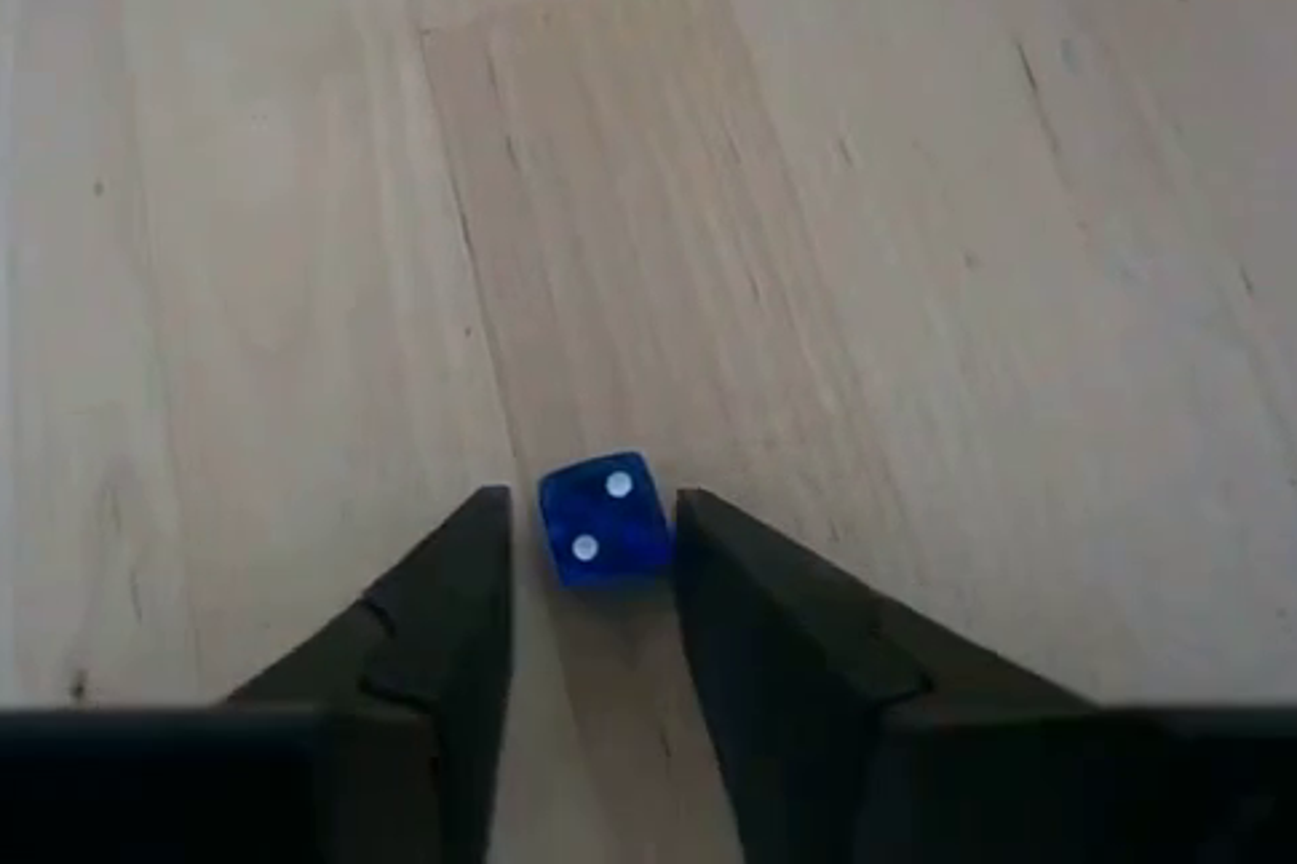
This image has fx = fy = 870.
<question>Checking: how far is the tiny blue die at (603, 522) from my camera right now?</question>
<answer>approximately 4.0 in</answer>
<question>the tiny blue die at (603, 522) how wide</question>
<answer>approximately 0.6 in</answer>
